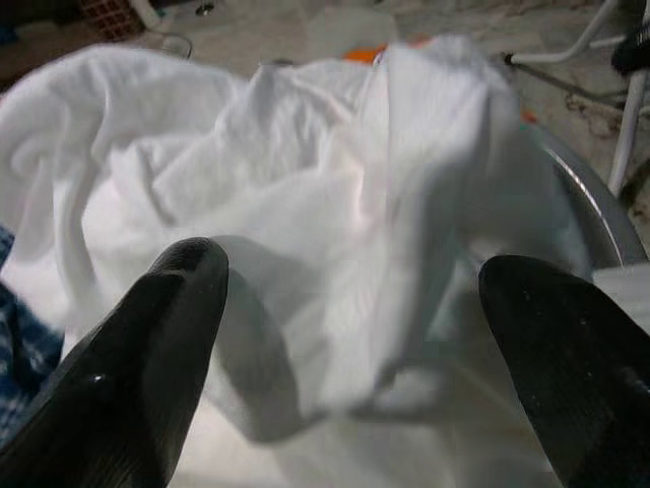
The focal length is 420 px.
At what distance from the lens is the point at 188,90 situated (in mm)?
181

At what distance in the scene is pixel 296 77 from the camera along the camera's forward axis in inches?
7.74

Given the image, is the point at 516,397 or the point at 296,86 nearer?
the point at 516,397

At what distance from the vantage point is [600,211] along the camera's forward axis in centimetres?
20.8

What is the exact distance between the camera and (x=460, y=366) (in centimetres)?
10.0

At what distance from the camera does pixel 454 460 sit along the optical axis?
0.371ft

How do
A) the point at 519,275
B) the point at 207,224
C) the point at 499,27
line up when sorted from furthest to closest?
the point at 499,27, the point at 207,224, the point at 519,275

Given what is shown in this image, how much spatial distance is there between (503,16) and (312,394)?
1.36m

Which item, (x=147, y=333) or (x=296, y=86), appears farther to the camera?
(x=296, y=86)

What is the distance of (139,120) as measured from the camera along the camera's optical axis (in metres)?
0.18

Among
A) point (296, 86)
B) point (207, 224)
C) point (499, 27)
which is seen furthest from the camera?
point (499, 27)

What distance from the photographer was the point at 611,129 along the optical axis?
903 mm

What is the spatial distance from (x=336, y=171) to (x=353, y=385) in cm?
6.9

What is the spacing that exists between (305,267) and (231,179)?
0.173 feet

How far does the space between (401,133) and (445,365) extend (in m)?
0.06

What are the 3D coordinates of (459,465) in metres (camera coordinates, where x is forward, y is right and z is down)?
(0.113, 0.037, 0.062)

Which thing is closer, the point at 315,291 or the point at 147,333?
the point at 147,333

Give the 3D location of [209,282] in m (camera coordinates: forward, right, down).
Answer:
(0.088, -0.025, 0.008)

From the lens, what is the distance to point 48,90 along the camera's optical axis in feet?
0.53

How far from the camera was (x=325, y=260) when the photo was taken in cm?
11.1

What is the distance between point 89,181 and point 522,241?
0.17 meters

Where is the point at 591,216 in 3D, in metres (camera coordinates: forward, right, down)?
(0.212, 0.139, -0.014)
